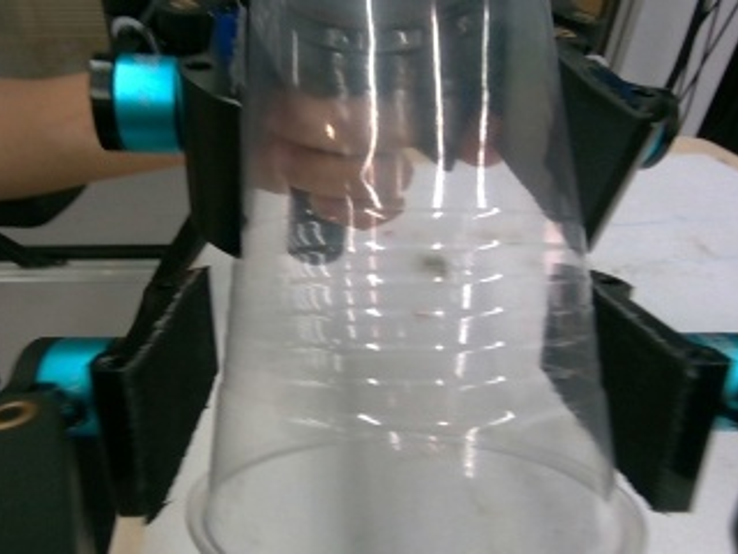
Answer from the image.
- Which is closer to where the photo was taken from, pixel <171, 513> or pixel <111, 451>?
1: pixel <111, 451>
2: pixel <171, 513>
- 1
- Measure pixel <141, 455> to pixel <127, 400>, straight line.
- 0.9 cm
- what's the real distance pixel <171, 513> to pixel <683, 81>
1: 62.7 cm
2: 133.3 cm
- 2
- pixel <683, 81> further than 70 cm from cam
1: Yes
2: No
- 1
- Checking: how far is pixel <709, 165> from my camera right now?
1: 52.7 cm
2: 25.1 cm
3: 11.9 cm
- 1
